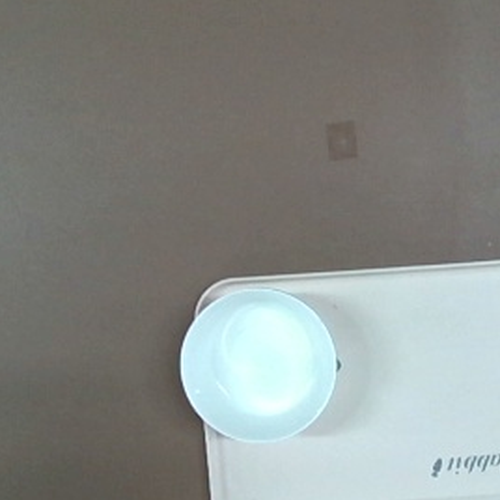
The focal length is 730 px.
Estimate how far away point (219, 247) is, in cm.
59.6
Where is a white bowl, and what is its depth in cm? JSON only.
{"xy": [256, 353], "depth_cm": 58.5}
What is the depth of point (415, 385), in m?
0.609
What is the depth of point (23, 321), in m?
0.600
